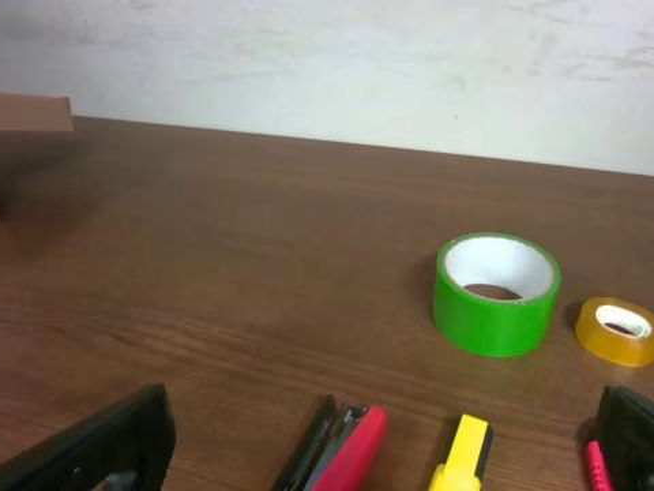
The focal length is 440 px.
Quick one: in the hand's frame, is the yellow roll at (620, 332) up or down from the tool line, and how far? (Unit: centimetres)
Down: 11.4 centimetres.
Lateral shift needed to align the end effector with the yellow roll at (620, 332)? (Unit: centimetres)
Right: 16.2 centimetres.
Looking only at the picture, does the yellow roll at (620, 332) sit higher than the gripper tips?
Yes.
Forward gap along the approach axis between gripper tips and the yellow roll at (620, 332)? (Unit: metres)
Approximately 0.185 metres.
